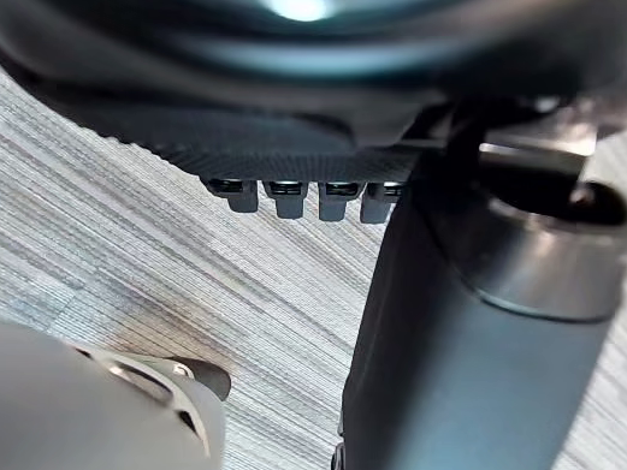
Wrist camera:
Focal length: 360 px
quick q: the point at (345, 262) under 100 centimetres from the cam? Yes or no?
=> yes
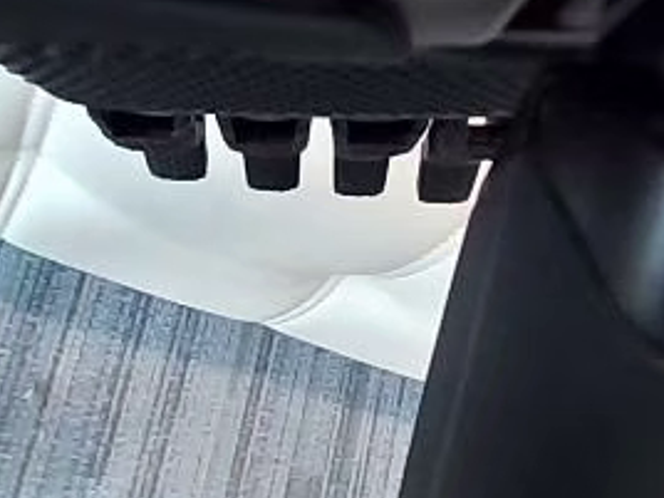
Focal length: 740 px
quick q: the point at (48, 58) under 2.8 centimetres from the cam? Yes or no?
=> no
